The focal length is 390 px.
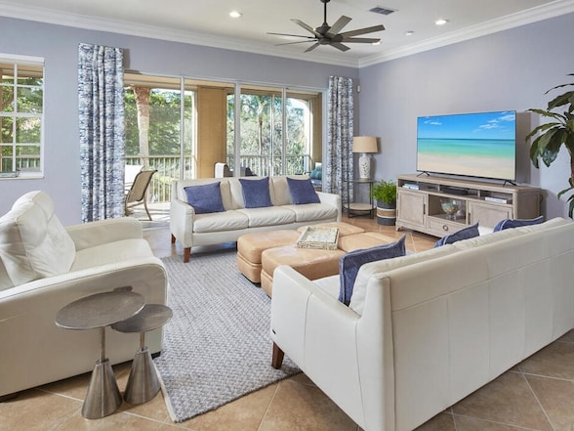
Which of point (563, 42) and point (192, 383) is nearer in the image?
point (192, 383)

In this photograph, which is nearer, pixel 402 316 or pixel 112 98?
pixel 402 316

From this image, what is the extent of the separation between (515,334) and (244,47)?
552 cm

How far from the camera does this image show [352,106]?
23.5 feet

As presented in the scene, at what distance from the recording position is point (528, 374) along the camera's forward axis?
2.14 meters

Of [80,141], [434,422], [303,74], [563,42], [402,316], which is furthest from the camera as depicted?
[303,74]

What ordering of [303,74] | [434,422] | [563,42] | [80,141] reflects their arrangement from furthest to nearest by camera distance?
[303,74] > [80,141] > [563,42] > [434,422]

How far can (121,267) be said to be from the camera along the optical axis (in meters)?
2.08

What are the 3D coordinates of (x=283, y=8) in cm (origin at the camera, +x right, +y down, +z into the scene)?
(-4, -237, 448)

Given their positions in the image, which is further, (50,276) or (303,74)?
(303,74)

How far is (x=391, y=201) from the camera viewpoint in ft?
20.2

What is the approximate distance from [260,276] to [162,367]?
4.37 ft

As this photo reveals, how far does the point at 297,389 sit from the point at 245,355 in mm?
441

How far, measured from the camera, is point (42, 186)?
16.3 feet

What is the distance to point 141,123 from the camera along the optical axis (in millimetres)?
5699

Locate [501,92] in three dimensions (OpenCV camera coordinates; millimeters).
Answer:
(2675, -1535, 4853)

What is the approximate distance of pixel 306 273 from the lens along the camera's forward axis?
2.97 m

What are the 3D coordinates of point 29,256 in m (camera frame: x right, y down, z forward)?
(-1.30, 0.21, 1.99)

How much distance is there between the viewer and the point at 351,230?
156 inches

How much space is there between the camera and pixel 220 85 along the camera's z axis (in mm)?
6132

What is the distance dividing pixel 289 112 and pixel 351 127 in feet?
3.96

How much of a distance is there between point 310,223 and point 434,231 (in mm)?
1651

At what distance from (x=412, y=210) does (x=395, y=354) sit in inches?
171
